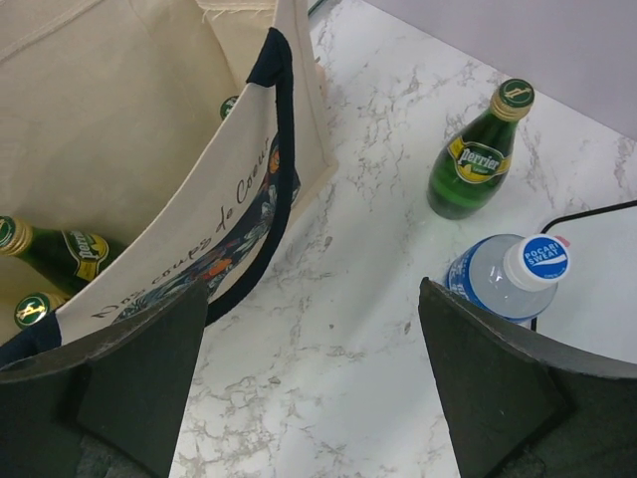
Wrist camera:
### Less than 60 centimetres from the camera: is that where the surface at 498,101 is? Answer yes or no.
Yes

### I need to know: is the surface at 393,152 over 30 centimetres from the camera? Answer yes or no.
Yes

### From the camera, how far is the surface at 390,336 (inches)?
Looks like 16.2 inches.

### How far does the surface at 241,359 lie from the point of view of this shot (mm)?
417 millimetres from the camera.

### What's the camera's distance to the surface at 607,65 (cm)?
The surface at 607,65 sits about 41.0 centimetres away.

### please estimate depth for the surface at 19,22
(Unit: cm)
25.5 centimetres.

